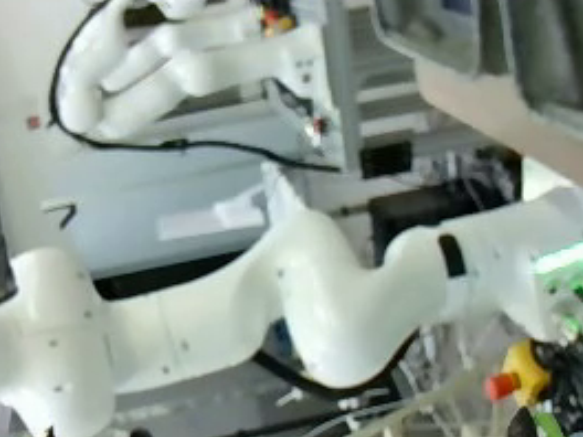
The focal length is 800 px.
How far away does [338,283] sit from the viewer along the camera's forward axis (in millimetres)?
893

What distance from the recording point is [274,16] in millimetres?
2255

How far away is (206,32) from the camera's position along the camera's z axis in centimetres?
212.5

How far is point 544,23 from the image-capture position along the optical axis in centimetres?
61.0

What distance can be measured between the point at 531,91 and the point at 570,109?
40 mm

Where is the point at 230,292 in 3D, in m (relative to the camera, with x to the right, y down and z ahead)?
(-0.070, 0.086, 0.937)

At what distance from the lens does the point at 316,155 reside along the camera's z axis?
238.1 cm

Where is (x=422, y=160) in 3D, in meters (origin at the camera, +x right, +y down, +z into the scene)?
(0.383, -0.170, 2.337)

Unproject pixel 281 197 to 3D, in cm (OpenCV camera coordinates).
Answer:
(-3.4, -7.3, 282.9)

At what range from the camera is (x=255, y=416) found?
4727mm

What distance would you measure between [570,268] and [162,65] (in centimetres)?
135.1

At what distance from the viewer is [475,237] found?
96.4 cm

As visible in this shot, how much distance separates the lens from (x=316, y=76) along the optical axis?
2135 mm

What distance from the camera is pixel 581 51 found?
611mm
